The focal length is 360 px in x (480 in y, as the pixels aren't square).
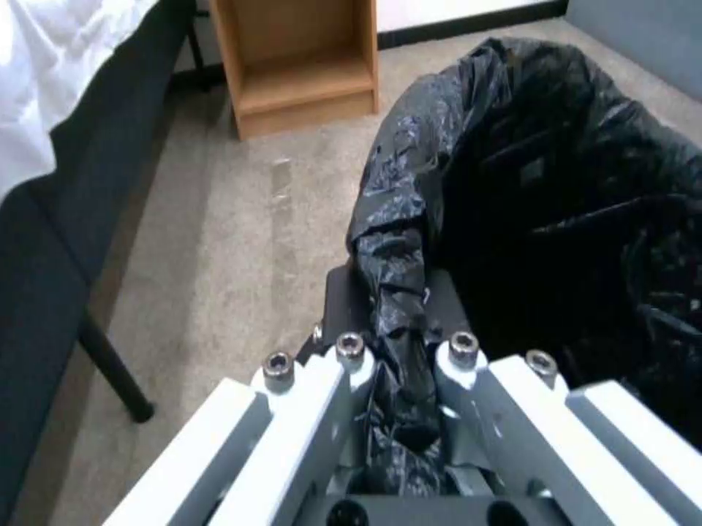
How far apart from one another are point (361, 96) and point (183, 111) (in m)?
0.57

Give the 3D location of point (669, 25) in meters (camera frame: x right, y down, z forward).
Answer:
(0.854, -0.473, 0.945)

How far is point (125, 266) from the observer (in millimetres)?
718

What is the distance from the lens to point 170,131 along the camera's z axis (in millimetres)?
1045

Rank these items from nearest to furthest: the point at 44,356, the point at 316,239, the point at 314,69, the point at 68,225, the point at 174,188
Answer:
the point at 44,356 → the point at 68,225 → the point at 316,239 → the point at 174,188 → the point at 314,69

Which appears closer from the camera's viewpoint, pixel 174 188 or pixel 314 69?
pixel 174 188

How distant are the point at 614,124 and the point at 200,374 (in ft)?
1.85

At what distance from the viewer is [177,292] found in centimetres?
66.5

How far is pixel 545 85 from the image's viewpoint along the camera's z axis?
0.14 meters

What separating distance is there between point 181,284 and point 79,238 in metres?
0.29

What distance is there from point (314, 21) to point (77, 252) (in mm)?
954

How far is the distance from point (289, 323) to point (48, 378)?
12.99 inches

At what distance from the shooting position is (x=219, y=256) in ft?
2.35

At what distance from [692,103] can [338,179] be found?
93.7 cm

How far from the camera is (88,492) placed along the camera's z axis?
467 millimetres

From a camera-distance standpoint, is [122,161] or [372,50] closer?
[122,161]

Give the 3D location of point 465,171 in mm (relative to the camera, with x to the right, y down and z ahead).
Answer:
(50, -29, 155)

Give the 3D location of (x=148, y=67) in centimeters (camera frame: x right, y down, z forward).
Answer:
(-36.8, -26.8, 65.3)

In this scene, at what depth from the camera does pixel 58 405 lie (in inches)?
21.34

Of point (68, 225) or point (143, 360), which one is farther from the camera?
point (143, 360)

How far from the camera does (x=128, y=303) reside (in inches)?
25.95

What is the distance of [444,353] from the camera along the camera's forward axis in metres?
0.09

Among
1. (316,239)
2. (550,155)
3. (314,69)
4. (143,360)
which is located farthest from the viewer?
(314,69)
